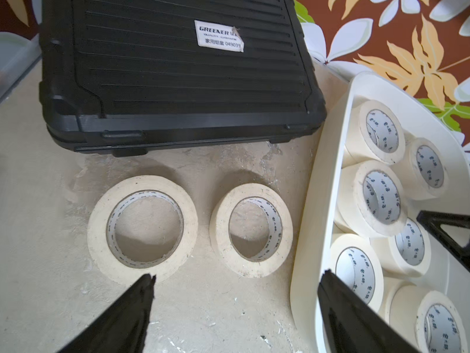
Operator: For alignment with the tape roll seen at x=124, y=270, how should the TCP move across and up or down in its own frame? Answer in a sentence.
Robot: It's 0.121 m left and 0.089 m down in the gripper's frame.
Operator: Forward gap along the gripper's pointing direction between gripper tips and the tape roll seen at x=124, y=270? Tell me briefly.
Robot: The tape roll seen at x=124, y=270: 0.079 m.
